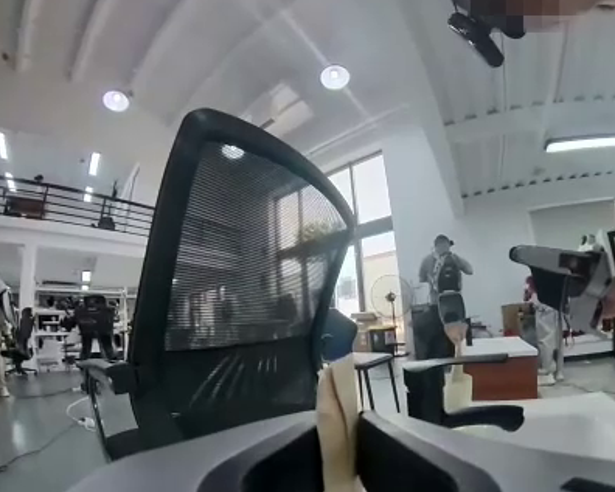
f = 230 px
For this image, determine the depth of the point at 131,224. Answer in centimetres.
About 505.0 centimetres.
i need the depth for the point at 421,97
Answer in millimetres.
Maybe 1672 millimetres.
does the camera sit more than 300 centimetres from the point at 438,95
No.
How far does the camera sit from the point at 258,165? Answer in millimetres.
Approximately 363 millimetres.
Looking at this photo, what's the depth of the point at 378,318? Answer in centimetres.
It's 410.2 centimetres away.
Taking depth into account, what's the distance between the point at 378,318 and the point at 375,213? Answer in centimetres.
About 227.6 centimetres, straight-line.
